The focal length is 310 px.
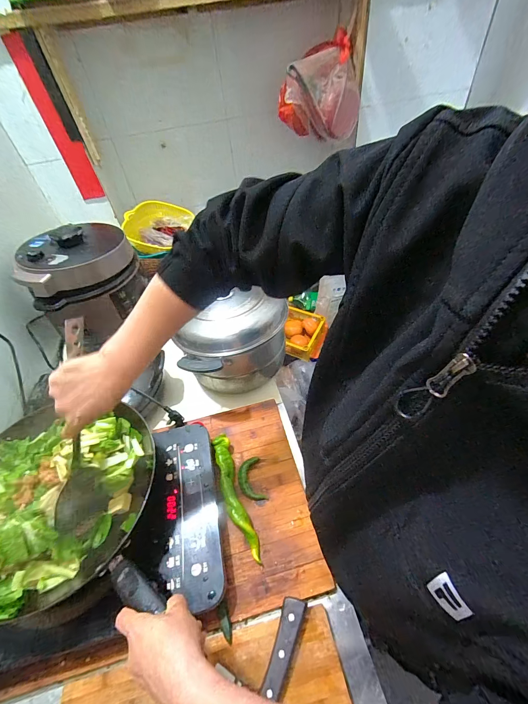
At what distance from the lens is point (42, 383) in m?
0.758

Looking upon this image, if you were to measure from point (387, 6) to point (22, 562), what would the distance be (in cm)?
155.5

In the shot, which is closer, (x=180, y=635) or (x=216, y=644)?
(x=180, y=635)

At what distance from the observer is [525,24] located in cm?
105.6

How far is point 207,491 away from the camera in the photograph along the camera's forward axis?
545 millimetres

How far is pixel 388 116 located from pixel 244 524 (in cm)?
139.1

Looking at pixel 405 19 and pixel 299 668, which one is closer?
pixel 299 668

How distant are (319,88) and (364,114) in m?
0.201

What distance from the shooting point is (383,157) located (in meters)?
0.209

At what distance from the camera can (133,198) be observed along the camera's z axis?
1.403 metres

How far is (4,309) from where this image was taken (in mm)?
777

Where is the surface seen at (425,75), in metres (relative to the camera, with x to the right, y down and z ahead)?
(0.557, -0.956, 1.056)

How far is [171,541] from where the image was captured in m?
0.490

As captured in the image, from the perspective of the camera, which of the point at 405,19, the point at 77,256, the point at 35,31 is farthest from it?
the point at 405,19

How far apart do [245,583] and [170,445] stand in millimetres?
266

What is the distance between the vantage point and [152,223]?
1.168 metres

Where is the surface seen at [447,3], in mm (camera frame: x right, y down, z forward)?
(558, -1057, 926)

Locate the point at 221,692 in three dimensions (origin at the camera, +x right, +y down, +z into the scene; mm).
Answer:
(-35, 276, 247)

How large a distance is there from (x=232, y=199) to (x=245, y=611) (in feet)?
1.878

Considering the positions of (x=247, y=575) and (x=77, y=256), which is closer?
(x=247, y=575)

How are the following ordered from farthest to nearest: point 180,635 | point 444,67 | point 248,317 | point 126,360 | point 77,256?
point 444,67 > point 77,256 > point 248,317 > point 126,360 > point 180,635

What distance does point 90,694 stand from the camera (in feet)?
1.357

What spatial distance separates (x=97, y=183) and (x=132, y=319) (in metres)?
1.157
